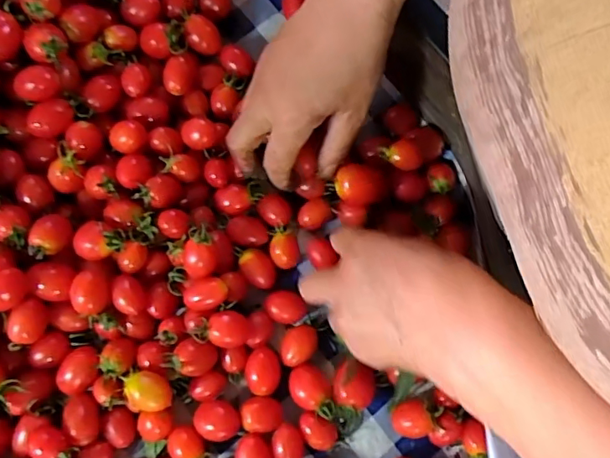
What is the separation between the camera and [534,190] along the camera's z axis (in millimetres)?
201

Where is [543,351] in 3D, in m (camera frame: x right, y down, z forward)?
(0.107, 0.055, 0.240)

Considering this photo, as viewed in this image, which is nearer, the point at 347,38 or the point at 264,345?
the point at 347,38

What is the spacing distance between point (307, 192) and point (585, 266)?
240 millimetres

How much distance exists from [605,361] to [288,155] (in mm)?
218

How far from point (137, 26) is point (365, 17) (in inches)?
7.47

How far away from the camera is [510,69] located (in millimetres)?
201

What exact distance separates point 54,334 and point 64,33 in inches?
8.11

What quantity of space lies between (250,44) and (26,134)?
0.182 m

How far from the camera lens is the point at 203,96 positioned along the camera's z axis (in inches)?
16.11

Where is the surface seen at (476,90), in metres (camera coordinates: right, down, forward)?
(0.072, -0.059, 0.225)

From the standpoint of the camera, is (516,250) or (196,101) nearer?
(516,250)

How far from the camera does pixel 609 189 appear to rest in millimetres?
171

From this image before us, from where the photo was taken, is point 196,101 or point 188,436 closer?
point 188,436

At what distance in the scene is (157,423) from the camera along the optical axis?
0.351 meters

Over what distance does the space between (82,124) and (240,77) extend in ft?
0.401

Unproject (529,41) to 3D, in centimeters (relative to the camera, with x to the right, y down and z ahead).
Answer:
(8.1, -6.7, 19.2)

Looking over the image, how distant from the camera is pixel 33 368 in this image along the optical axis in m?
0.361

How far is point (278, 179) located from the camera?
36.3cm

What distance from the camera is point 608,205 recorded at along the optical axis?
172 millimetres

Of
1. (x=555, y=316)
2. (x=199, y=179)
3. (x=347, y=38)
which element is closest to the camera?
(x=555, y=316)

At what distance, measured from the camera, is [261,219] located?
0.394m

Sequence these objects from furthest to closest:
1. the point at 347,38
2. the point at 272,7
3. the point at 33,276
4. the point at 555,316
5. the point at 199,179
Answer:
the point at 272,7 → the point at 199,179 → the point at 33,276 → the point at 347,38 → the point at 555,316
